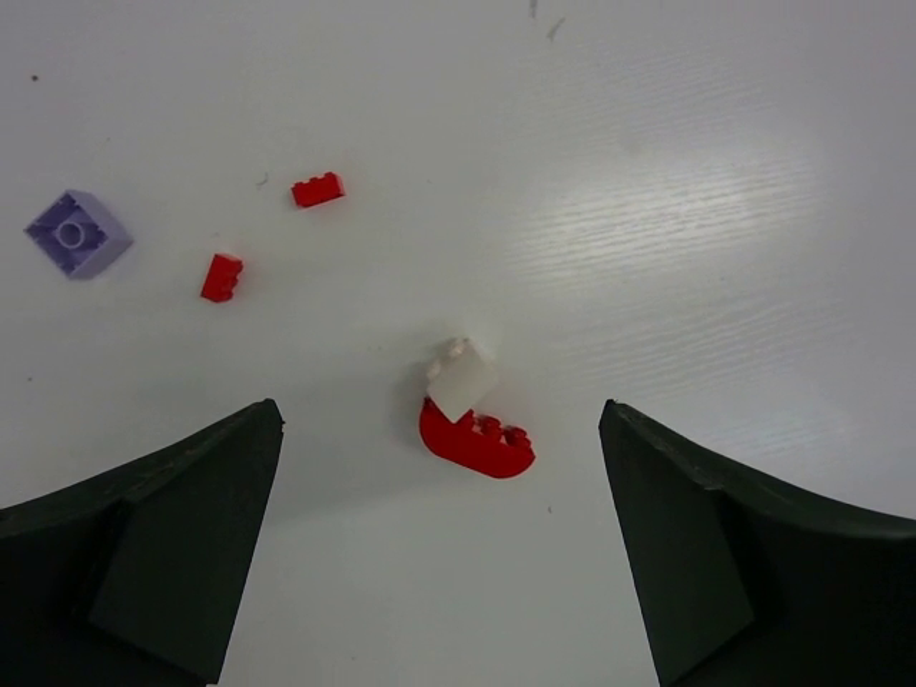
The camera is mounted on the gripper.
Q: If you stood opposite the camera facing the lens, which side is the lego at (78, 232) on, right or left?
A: right
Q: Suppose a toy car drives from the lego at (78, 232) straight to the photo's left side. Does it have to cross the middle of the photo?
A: no
